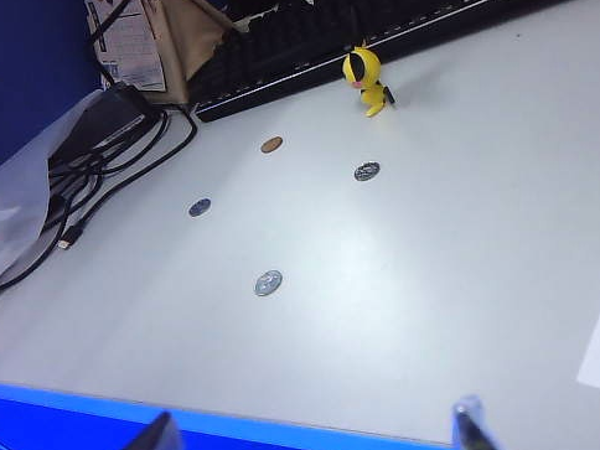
<question>How far is the yellow doll from my fingertips in m?</question>
<answer>0.351 m</answer>
